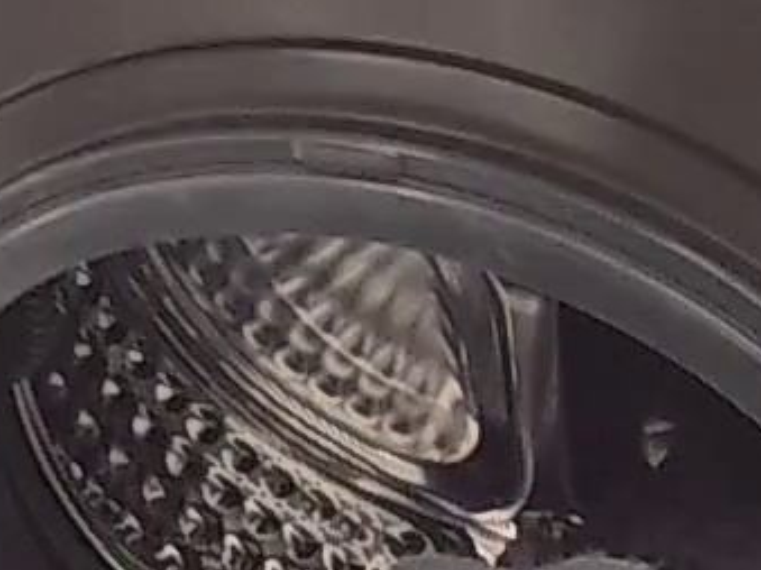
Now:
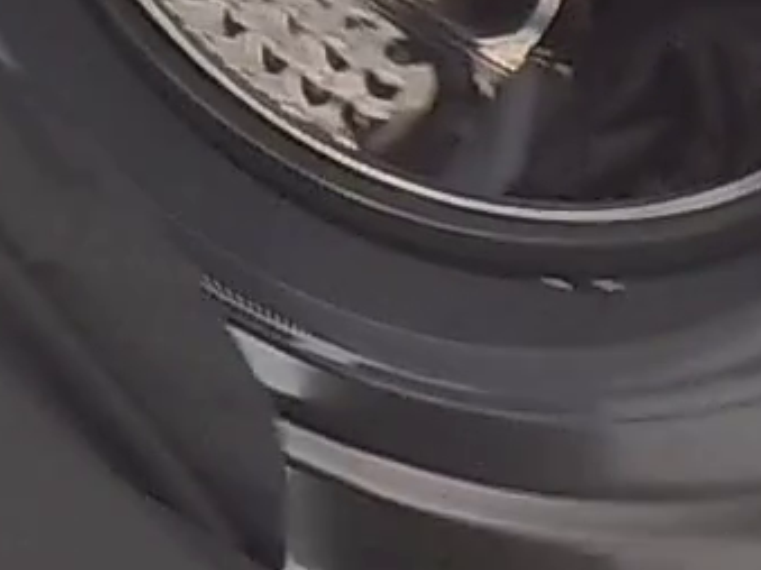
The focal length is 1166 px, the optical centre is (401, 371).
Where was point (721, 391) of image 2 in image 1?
out of view
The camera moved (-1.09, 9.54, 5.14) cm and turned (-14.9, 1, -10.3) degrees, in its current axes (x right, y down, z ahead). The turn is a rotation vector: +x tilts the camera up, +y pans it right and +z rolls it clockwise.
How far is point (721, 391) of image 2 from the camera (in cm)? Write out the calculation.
Match in image 1: out of view, so can't triangulate
Estimated depth ≈ 34.8 cm
